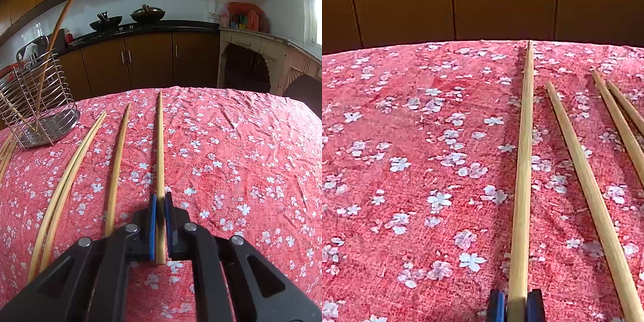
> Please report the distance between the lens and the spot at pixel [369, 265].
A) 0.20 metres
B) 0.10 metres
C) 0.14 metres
C) 0.14 metres
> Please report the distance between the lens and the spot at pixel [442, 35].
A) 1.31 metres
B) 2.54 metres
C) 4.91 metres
A) 1.31 metres
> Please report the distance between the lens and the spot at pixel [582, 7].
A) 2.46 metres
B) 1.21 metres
B) 1.21 metres
